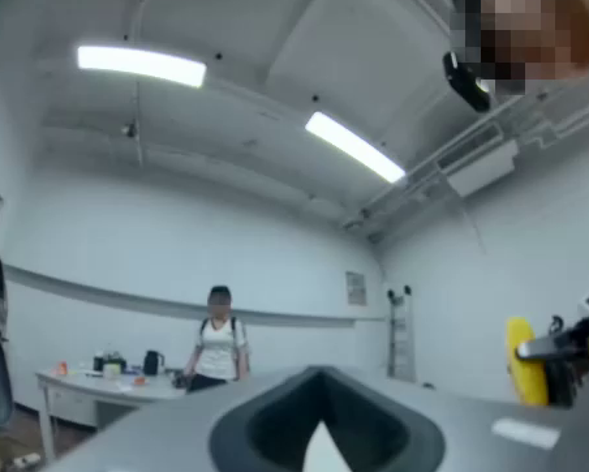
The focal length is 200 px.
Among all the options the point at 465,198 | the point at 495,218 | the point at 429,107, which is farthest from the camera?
the point at 465,198

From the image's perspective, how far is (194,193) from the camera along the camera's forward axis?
8.183 ft

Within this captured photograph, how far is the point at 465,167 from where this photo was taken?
191.7 centimetres

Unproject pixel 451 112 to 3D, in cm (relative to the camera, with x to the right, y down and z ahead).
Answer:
(183.2, -160.2, 181.8)

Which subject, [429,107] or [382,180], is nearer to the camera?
[429,107]

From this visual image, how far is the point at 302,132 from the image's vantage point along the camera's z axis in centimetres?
217.5

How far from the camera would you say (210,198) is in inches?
101.53

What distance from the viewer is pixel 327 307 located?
272.1 centimetres

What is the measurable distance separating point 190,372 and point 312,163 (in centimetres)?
272.7

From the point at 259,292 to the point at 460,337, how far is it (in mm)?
2861

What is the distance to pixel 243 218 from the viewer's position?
268.4 centimetres

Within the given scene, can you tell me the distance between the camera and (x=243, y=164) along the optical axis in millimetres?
2470

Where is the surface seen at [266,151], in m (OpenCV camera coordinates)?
(-0.377, -1.108, 2.561)

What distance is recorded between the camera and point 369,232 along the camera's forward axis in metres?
3.853

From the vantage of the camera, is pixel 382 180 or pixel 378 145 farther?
pixel 382 180

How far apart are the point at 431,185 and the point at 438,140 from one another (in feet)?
2.986

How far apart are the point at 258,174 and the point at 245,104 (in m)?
0.845

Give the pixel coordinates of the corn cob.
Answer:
[525,361]
